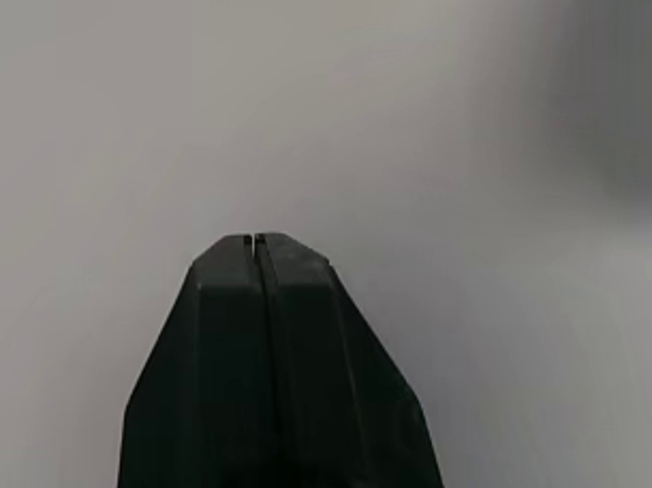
Does the spot at [482, 247] fall at a range of less than 0.2 m from the camera?
yes
Estimate the distance that separates the spot at [482, 247] and the spot at [150, 1]. Answer in metres. A rough figure will do.
It comes to 0.10 m.
Estimate the distance that separates the spot at [375, 264] and the spot at [650, 474]. Answer in metres. A rough figure will do.
About 0.06 m apart.
Estimate the distance between the camera and the spot at [650, 474]. Answer in metres. A rough figure will do.
About 0.15 m from the camera.
